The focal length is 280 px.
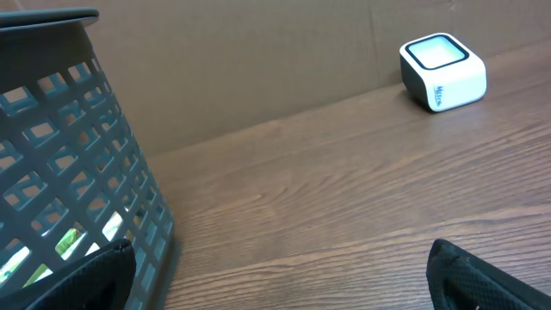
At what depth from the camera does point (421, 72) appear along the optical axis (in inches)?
17.17

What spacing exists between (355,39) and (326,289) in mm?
475

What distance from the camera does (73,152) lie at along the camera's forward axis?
21.0 cm

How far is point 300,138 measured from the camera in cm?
52.1

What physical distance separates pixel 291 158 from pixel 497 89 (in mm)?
354

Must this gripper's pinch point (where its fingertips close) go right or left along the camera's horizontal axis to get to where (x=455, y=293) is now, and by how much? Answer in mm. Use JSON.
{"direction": "right", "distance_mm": 48}

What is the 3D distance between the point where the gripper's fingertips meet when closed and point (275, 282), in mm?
208

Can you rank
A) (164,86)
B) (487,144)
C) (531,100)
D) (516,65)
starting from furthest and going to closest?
1. (164,86)
2. (516,65)
3. (531,100)
4. (487,144)

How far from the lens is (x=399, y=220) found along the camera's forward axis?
11.76 inches

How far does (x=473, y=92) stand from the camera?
42.6 cm

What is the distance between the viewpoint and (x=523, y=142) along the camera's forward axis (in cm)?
33.5

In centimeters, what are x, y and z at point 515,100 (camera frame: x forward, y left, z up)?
(40.9, -35.3, 8.3)

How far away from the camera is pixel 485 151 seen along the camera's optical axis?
1.125 ft

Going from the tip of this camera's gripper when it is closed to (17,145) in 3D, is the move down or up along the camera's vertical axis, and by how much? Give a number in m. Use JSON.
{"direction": "up", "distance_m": 0.040}

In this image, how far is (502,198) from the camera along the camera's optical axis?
28.0 centimetres

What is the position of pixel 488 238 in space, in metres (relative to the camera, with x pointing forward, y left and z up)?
(0.250, -0.191, -0.075)

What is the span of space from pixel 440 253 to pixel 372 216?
0.798 ft

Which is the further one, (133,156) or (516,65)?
(516,65)

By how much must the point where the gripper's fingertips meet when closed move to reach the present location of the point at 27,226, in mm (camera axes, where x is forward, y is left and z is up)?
(68, 146, -7)

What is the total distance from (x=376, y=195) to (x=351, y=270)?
0.355ft

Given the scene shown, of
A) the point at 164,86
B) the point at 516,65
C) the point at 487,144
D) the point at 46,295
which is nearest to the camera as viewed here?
the point at 46,295

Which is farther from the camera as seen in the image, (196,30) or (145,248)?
(196,30)

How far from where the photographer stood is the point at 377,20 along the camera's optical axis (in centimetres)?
53.4

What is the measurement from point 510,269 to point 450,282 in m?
0.213

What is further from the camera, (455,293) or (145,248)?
(145,248)

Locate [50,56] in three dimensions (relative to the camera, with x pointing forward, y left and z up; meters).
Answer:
(0.207, 0.169, 0.075)

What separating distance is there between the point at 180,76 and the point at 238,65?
0.131 metres
